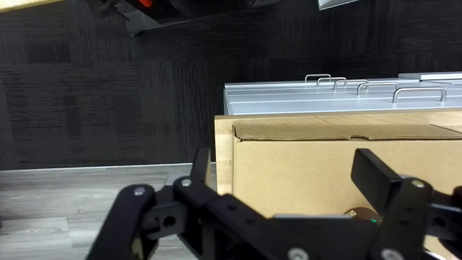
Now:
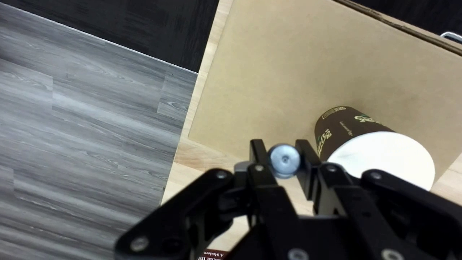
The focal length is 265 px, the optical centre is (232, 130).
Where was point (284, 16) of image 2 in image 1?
[277, 165]
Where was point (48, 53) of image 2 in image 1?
[56, 198]
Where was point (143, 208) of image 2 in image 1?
out of view
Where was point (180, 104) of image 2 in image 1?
hidden
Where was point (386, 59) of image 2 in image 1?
hidden
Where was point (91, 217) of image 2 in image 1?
out of view
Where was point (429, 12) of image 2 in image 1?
[371, 40]
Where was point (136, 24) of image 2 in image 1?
[129, 142]
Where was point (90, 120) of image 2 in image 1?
hidden
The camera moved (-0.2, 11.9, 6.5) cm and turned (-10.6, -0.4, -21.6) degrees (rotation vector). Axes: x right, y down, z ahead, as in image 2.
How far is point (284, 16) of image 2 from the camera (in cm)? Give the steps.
In image 1: (277, 165)
Lens distortion: small
With the camera's turn undone = (277, 165) rotated by (10.6, 0.4, 21.6) degrees = (272, 131)
Parallax in y = 131 − 16 = 115 px
Pixels from centre = 131 − 130 = 1 px
Depth = (focal length × move down − pixels from centre × move ahead) / parallax = (265 × 11.9 − 1 × 6.5) / 115 = (3153.5 − 6.5) / 115 = 3147 / 115 = 27.4 cm
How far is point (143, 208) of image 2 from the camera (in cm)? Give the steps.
In image 1: out of view, so can't triangulate
Depth ≈ 162.6 cm
